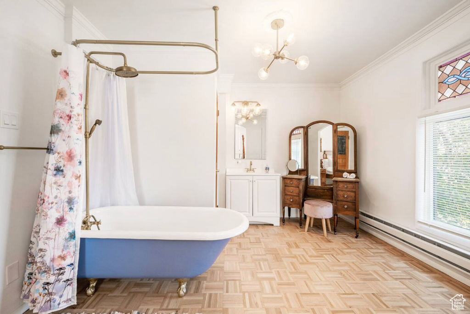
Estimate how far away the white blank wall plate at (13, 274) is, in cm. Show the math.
Endpoints: (17, 260), (7, 284)
Physical span ≈ 18.9 cm
Span in the image = √((17 - 7)² + (284 - 260)²) = 26 px
Focal length ≈ 200 px
Distance from the camera = focal length × physical span / span in the image = 200 × 18.9 / 26 = 145.4 cm
